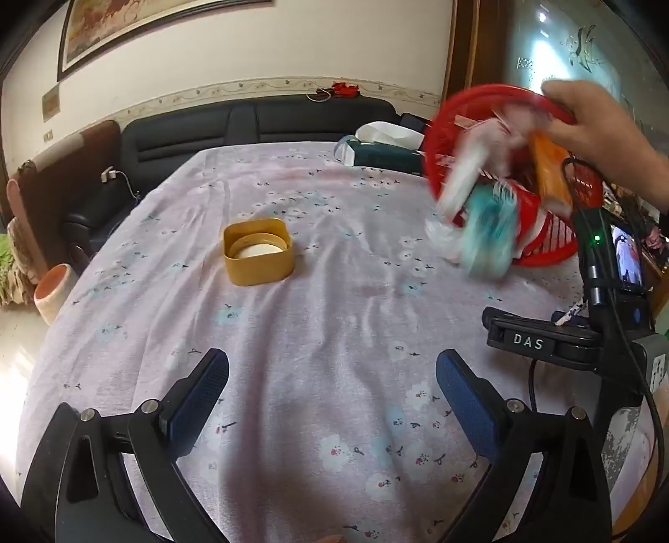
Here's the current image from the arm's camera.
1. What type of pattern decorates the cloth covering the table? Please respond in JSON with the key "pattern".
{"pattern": "floral"}
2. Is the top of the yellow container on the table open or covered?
Open
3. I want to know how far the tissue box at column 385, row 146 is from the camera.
The tissue box at column 385, row 146 lies at roughly 44.0 centimeters from the camera.
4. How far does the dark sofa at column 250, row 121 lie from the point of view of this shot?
The camera sees the dark sofa at column 250, row 121 at a depth of 118.4 centimeters.
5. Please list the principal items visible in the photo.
Table, cloth, red basket, yellow container, black sofa
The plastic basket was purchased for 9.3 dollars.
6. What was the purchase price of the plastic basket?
9.3 dollars
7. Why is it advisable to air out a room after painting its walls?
Fresh air helps to clear paint fumes and allows the paint to dry.
